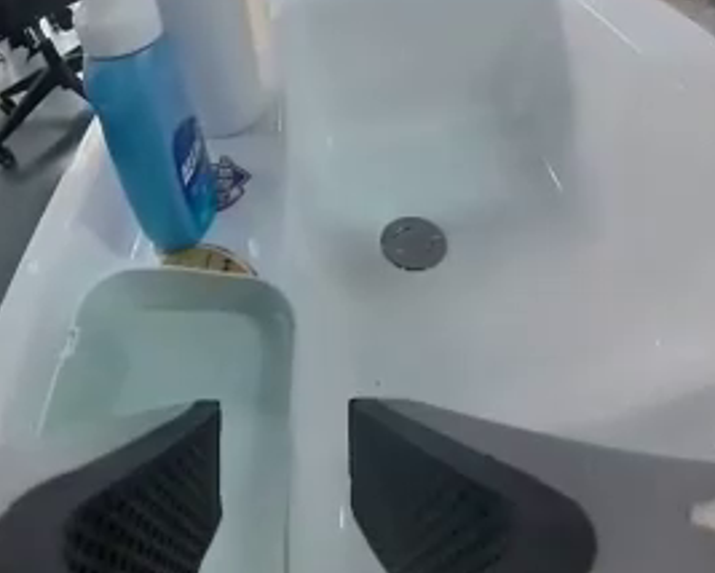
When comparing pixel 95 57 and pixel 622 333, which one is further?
pixel 622 333

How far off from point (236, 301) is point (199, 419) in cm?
6.9

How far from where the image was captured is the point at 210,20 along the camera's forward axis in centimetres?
15.5

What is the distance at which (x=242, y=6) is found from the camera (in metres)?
0.17

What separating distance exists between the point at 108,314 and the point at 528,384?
285mm

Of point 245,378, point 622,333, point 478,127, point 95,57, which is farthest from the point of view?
point 478,127

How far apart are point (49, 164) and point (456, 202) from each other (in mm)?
1195

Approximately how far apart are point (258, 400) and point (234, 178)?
0.12 m

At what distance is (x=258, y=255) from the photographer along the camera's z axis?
6.77 inches

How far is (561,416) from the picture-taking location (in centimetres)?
29.4

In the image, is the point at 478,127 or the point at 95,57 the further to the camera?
the point at 478,127

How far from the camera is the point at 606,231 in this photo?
0.34 meters

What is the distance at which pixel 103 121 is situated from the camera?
0.11 m

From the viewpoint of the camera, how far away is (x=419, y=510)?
0.271 feet

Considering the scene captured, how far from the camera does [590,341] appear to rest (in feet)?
1.03

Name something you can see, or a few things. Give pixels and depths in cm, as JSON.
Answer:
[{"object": "blue bottle", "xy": [151, 129], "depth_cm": 11.8}]

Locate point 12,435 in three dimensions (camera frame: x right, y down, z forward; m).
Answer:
(-0.105, 0.053, 0.099)

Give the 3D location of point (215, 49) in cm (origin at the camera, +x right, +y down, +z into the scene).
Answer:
(-6.8, -11.7, 16.8)
